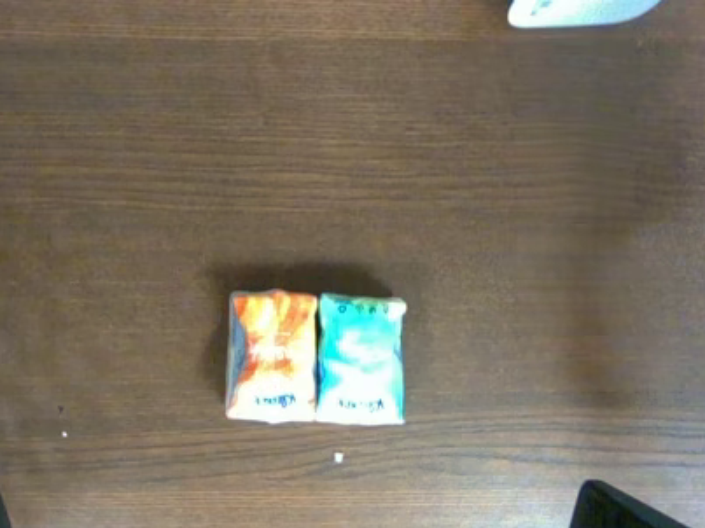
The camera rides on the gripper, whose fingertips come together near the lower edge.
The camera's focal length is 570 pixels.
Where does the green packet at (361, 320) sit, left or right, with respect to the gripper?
right
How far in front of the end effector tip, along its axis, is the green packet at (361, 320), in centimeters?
22.0cm
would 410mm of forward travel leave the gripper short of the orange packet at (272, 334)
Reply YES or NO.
NO
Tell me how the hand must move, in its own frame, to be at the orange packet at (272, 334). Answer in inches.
left: 0.5in / down: 3.2in / forward: 8.6in
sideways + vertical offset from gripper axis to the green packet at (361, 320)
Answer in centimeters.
right: 3.8cm / down: 7.3cm
